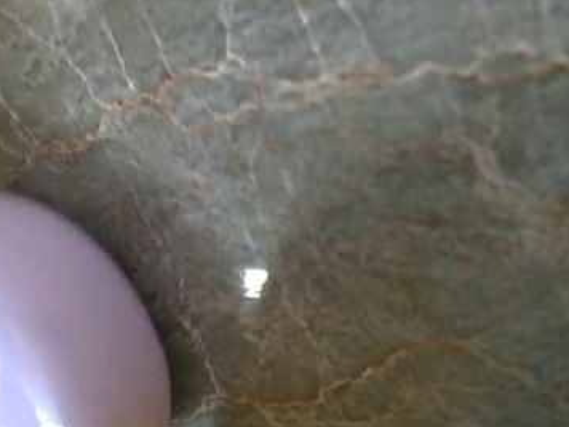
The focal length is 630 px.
Q: Could you work out the distance between the lilac case @ (23, 365) and the surface at (446, 291)? I need it in cm. Roughly is fine.
A: 5 centimeters
Q: Give me the depth of the lilac case @ (23, 365).
1: 12 centimeters 2: 7 centimeters 3: 4 centimeters
A: 2
Q: Depth to the surface at (131, 306), please.
1: 8 centimeters 2: 2 centimeters 3: 4 centimeters
A: 1
Q: i need the depth for the surface at (355, 176)
1: 13 centimeters 2: 55 centimeters 3: 27 centimeters 4: 6 centimeters
A: 4
